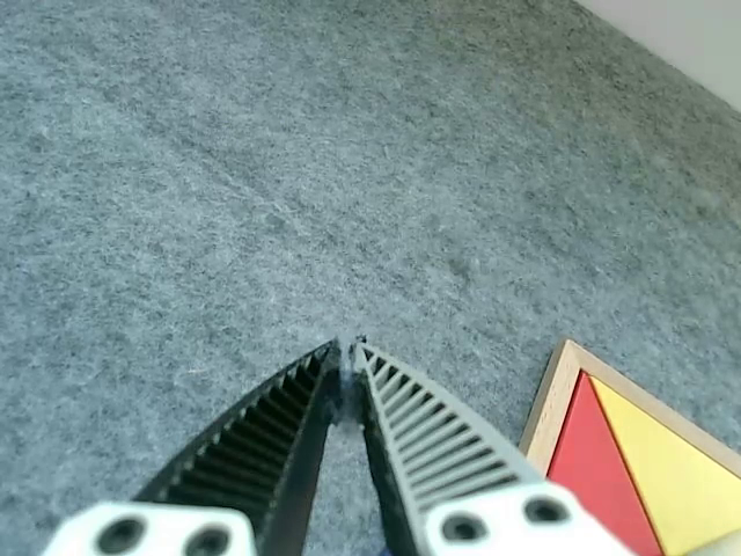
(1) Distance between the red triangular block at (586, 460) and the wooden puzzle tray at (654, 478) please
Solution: Somewhere around 30 mm.
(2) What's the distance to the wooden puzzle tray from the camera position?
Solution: Looks like 196 mm.
